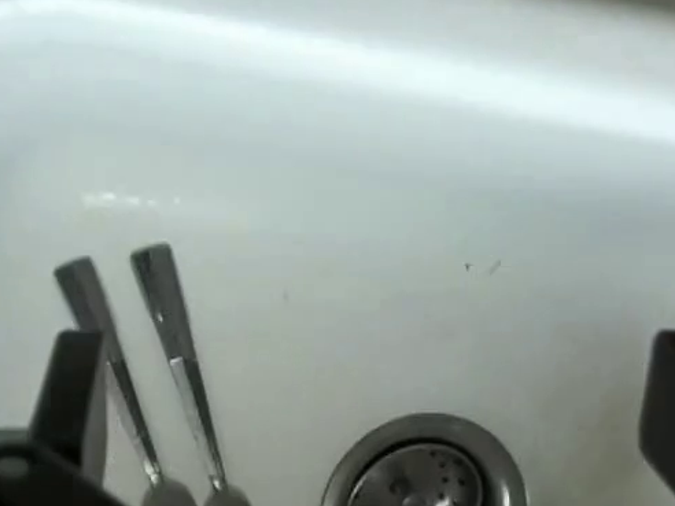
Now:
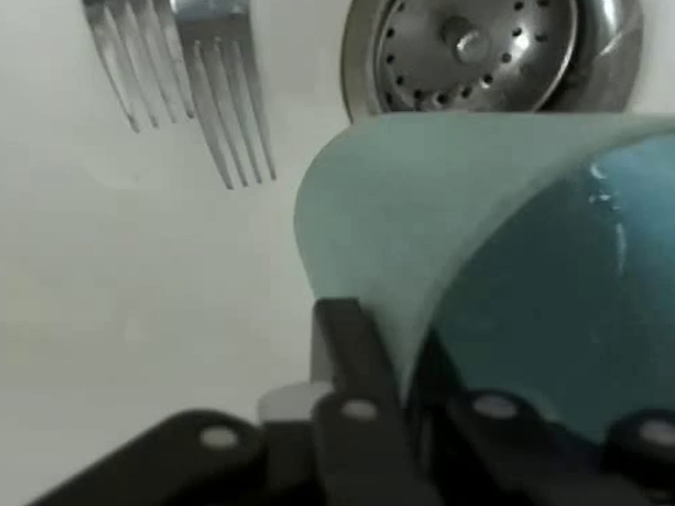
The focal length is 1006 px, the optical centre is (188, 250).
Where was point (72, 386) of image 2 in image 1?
out of view
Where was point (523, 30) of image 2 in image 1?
[445, 495]
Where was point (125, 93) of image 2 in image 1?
out of view
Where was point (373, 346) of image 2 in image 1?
on the gripper
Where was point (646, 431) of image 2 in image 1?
on the gripper
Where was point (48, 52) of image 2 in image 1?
out of view
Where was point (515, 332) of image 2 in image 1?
out of view
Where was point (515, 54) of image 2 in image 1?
out of view
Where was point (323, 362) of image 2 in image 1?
on the gripper
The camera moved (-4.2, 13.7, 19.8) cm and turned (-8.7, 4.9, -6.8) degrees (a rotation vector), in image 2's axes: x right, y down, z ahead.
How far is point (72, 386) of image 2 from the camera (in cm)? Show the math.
In image 1: out of view, so can't triangulate
Depth ≈ 34.1 cm
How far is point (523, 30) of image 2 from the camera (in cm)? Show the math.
In image 1: (445, 495)
Lens distortion: small
Corrected for the turn = (445, 495) rotated by (8.7, -4.9, 6.8) degrees = (329, 358)
Parallax in y = 358 - 30 = 328 px
Pixels from centre = 358 - 250 = 108 px
Depth = (focal length × move down - pixels from centre × move ahead) / parallax = (1006 × 13.7 - 108 × 19.8) / 328 = (13782.2 - 2138.4) / 328 = 11643.8 / 328 = 35.5 cm
